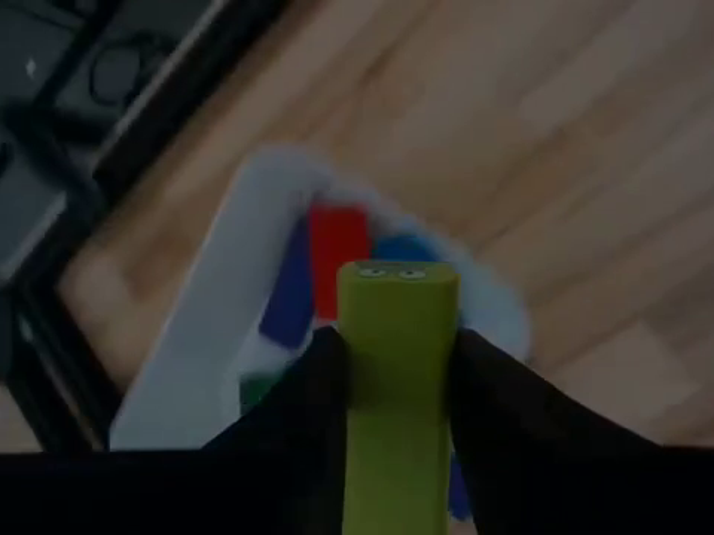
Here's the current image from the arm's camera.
lens-to-yellow-green bar seen at x=394, y=373 distance:
4 inches
shallower of point x=589, y=250 and point x=424, y=361:
point x=424, y=361
point x=638, y=416 distance from lens:
9 inches
point x=661, y=195 observed depth:
9 inches
which nearer point x=622, y=361 or point x=388, y=439:
point x=388, y=439
point x=533, y=198 depth estimate:
9 inches
Euclidean distance point x=533, y=198 to the yellow-green bar seen at x=394, y=373:
7 inches
true distance point x=622, y=361 to point x=424, y=361:
7 inches
